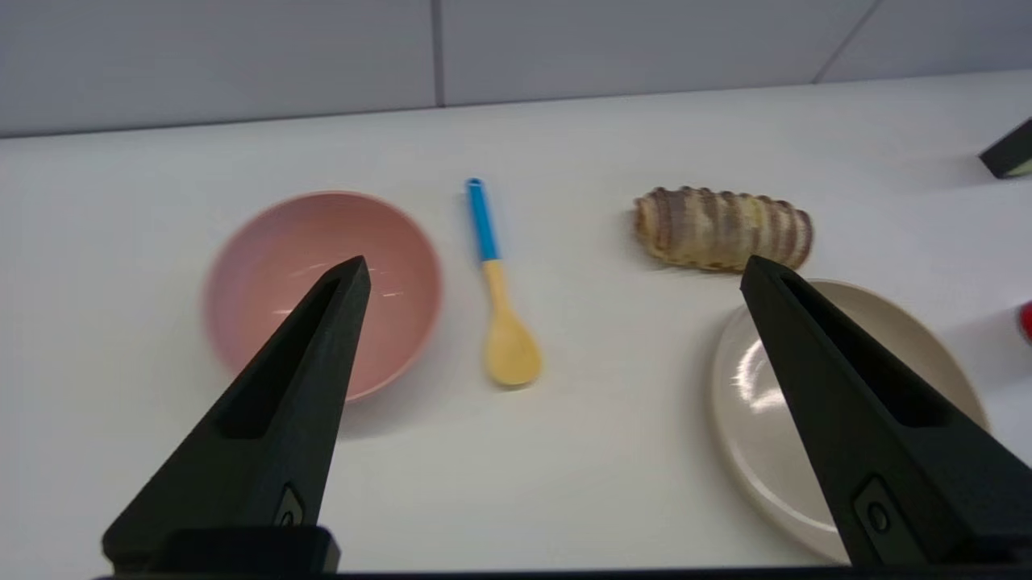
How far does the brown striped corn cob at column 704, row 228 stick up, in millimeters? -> around 44mm
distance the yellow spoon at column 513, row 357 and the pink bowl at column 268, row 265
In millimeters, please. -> around 186mm
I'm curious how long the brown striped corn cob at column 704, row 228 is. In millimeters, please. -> around 149mm
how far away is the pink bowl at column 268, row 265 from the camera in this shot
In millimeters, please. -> around 357mm
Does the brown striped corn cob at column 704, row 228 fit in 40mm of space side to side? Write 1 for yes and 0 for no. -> 0
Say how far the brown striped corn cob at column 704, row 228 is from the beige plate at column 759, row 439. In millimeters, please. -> around 170mm
